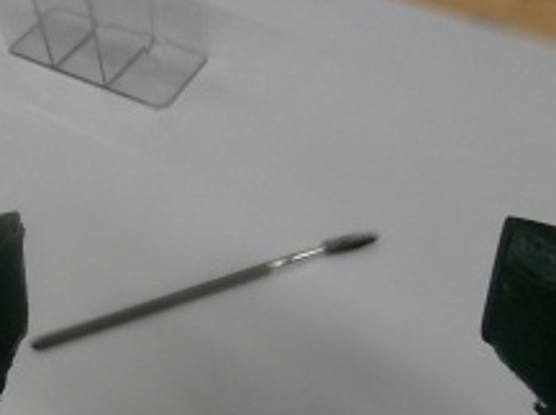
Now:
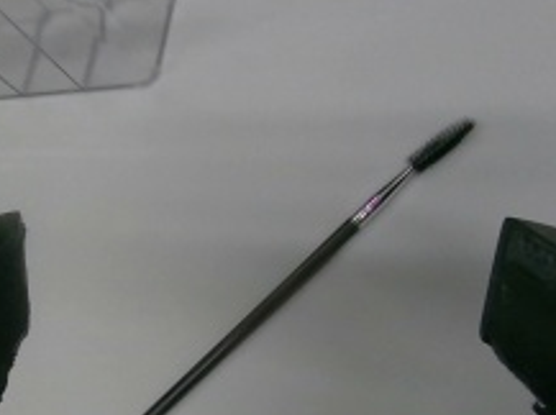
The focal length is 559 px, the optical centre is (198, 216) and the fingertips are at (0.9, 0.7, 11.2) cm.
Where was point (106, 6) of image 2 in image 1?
[151, 41]
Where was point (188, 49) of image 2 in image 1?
[201, 100]
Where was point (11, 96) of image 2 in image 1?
[43, 63]
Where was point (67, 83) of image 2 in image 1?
[97, 76]
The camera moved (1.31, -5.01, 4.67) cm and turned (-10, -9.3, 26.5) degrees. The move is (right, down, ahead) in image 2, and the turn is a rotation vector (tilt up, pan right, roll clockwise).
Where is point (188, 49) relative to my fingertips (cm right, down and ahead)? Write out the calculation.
Match in image 1: (201, 100)
Lens distortion: small
With the camera's turn undone = (201, 100) rotated by (10, 9.3, -26.5) degrees = (213, -14)
Parallax in y = -14 − 49 = -63 px
Pixels from centre = -14 − 216 = -230 px
Depth = (focal length × move down − pixels from centre × move ahead) / parallax = (559 × (-5.01) − (-230) × 4.67) / (-63) = (-2800.59 − (-1074.1)) / (-63) = -1726.49 / (-63) = 27.4 cm
Right of the camera = (x − centre x) × depth / focal length = (188 − 198) × 27.4 / 559 = -0.5 cm
Down from the camera = (y − centre y) × depth / focal length = (49 − 216) × 27.4 / 559 = -8.2 cm
Offset = (right, down, depth) − fingertips = (-0.5, -8.2, 27.4) − (0.9, 0.7, 11.2) = (-1.4, -8.9, 16.2) cm
Between the fingers? no
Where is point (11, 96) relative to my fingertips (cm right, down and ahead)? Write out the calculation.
Match in image 1: (43, 63)
Lens distortion: small
With the camera's turn undone = (43, 63) rotated by (10, 9.3, -26.5) degrees = (55, 32)
Parallax in y = 32 − 96 = -64 px
Pixels from centre = 32 − 216 = -184 px
Depth = (focal length × move down − pixels from centre × move ahead) / parallax = (559 × (-5.01) − (-184) × 4.67) / (-64) = (-2800.59 − (-859.28)) / (-64) = -1941.31 / (-64) = 30.3 cm
Right of the camera = (x − centre x) × depth / focal length = (11 − 198) × 30.3 / 559 = -10.1 cm
Down from the camera = (y − centre y) × depth / focal length = (96 − 216) × 30.3 / 559 = -6.5 cm
Offset = (right, down, depth) − fingertips = (-10.1, -6.5, 30.3) − (0.9, 0.7, 11.2) = (-11.0, -7.2, 19.1) cm
Between the fingers? no
